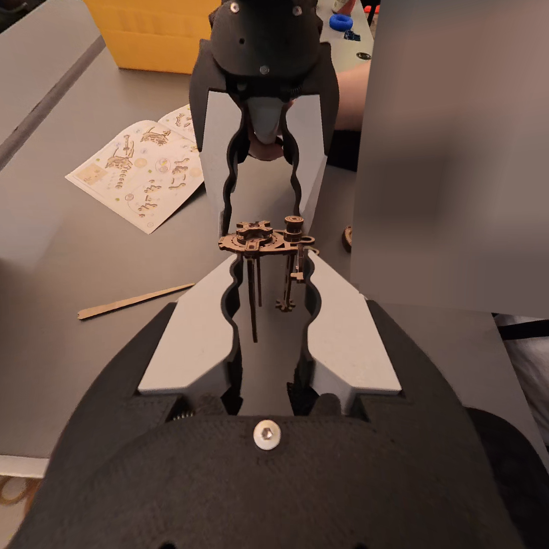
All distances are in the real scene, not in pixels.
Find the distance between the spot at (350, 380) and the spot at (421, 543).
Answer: Straight line: 1.2 in.
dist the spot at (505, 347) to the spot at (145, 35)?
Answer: Best guess: 25.6 in.
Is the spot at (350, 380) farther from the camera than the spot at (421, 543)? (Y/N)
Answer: Y
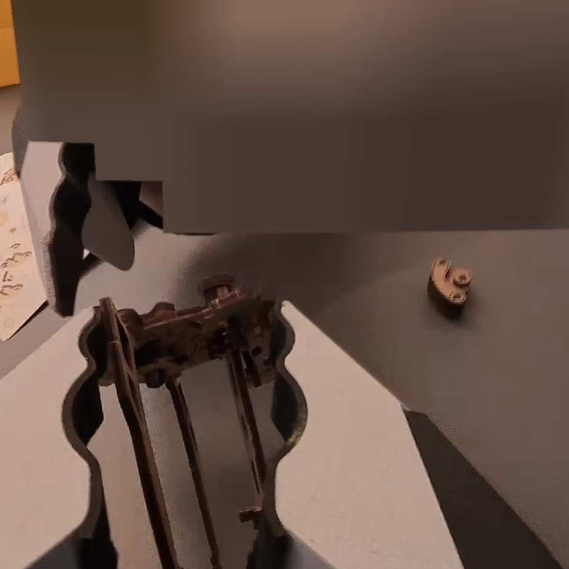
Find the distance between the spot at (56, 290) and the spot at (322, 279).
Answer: Straight line: 6.2 in.
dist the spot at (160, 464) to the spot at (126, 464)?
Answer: Best guess: 0.6 in.
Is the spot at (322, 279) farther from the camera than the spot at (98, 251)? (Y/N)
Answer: Y
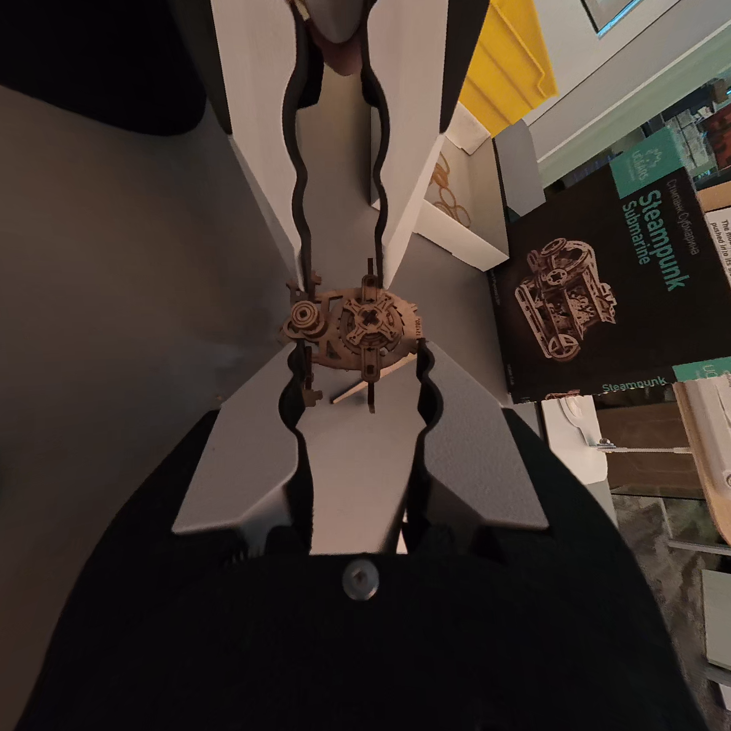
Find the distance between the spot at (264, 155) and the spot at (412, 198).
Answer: Straight line: 2.3 in.
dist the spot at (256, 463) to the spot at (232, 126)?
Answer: Best guess: 4.5 in.
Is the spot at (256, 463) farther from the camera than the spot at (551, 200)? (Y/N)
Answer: N
